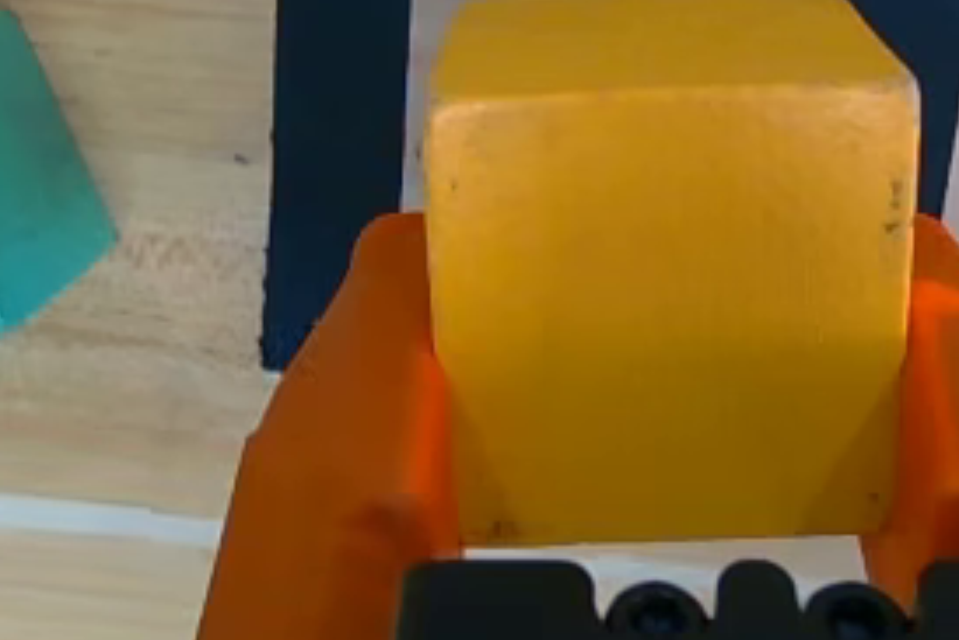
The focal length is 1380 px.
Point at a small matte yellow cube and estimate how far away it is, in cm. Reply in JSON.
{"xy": [673, 176], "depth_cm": 10.8}
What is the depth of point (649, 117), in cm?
10.7
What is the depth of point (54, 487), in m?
0.223
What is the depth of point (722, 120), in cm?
10.7
